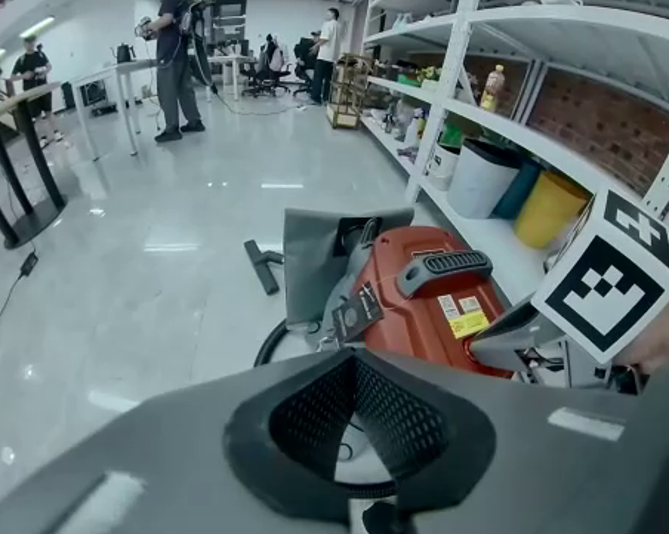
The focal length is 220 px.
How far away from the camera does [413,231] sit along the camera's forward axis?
1.070 ft

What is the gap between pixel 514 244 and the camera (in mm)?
736

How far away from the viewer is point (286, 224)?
15.26 inches

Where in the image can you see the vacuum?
(428, 298)

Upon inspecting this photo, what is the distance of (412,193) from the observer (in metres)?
1.201

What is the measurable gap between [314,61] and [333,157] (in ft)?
10.814

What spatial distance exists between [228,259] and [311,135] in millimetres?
1650

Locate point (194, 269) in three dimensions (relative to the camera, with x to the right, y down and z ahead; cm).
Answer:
(-51.7, 1.9, 77.0)

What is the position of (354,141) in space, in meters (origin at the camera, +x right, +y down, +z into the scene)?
(0.177, -1.190, 1.916)

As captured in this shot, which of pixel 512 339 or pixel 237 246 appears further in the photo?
pixel 237 246

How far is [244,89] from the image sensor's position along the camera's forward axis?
354.5 cm

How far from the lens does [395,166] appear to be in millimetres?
1590

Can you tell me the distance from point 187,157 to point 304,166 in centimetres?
91.4

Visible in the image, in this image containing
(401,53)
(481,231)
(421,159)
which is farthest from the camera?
(401,53)

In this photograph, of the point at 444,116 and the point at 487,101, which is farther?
the point at 444,116

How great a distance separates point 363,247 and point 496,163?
680 mm

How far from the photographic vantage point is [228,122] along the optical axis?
2.098m

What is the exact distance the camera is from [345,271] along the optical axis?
1.502 feet
